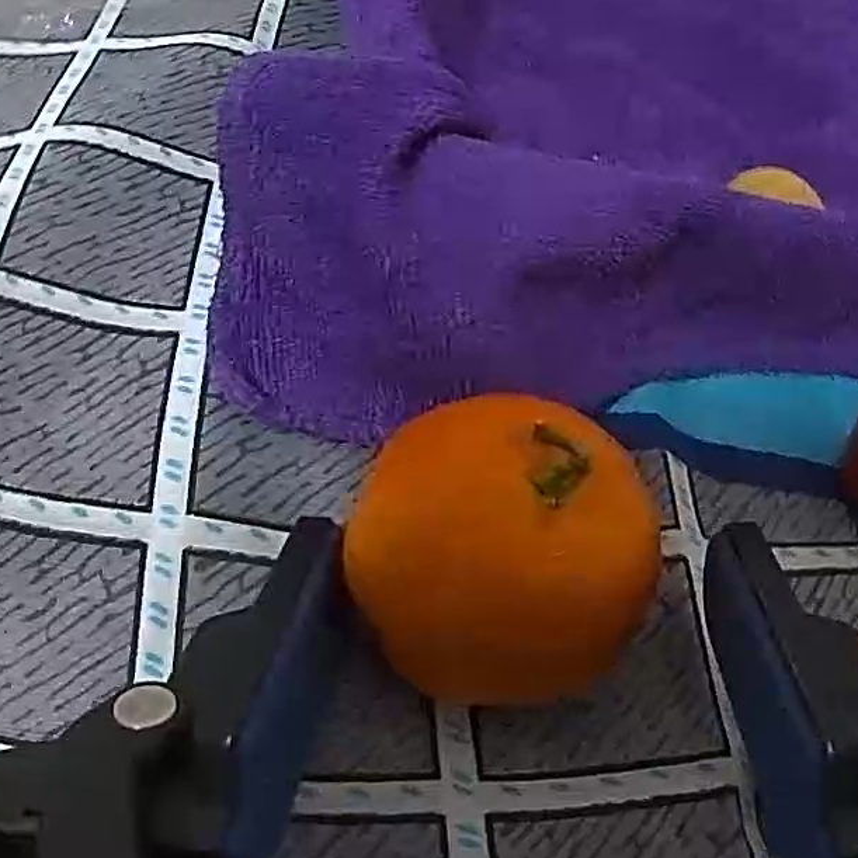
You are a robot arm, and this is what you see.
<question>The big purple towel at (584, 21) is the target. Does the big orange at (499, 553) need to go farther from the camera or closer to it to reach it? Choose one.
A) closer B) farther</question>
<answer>B)</answer>
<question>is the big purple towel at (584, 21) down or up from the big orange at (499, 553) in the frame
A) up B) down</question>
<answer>A)</answer>
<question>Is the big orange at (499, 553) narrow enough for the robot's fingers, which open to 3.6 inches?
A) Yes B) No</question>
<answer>A)</answer>
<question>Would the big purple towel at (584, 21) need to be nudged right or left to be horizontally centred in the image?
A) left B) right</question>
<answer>A)</answer>
